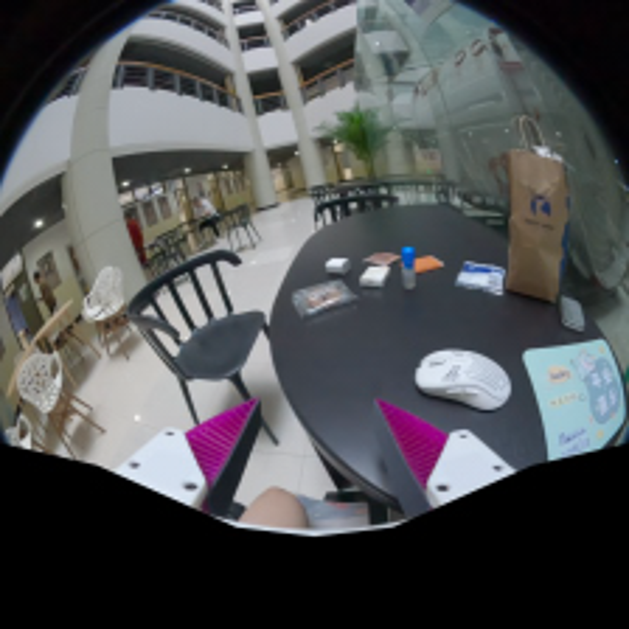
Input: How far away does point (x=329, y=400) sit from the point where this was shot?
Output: Maybe 285 millimeters.
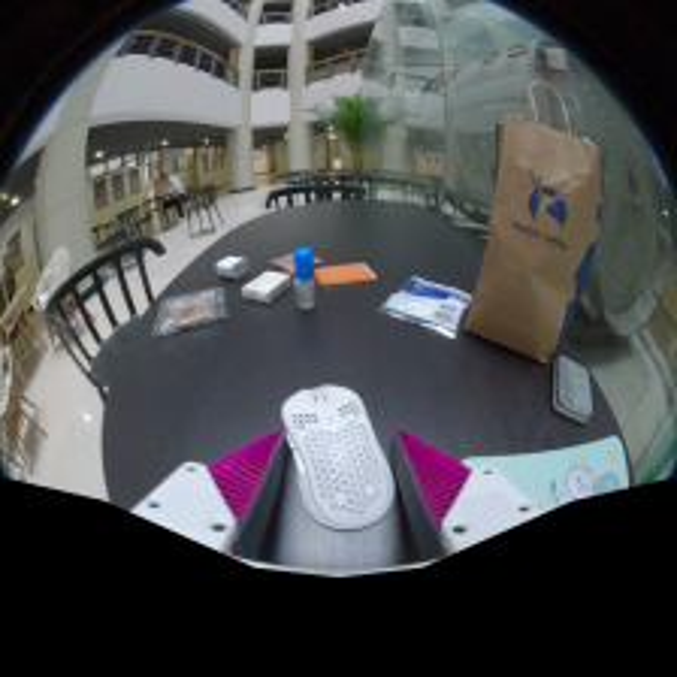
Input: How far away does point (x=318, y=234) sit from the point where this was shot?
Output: Maybe 652 millimeters.
